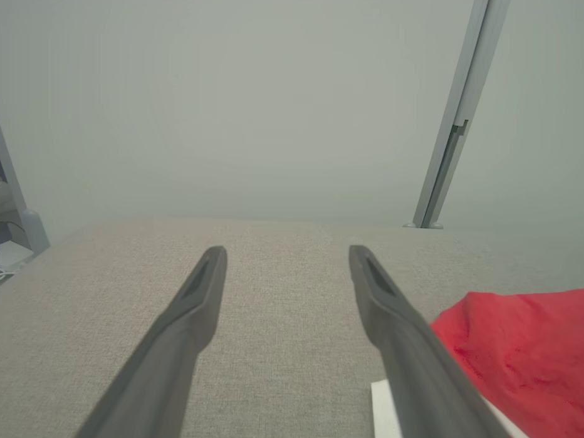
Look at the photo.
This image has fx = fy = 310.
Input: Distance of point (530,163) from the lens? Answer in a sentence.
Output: The z-distance from the camera to point (530,163) is 737 mm.
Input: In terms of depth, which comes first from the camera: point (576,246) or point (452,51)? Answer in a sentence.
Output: Of the two, point (576,246) and point (452,51), the one nearest the camera is point (576,246).
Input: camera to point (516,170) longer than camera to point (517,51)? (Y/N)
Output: Y
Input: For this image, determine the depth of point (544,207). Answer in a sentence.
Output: In this image, the depth of point (544,207) is roughly 790 mm.
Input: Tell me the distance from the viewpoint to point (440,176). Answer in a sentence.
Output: Along the camera's viewing axis, point (440,176) is 757 mm out.
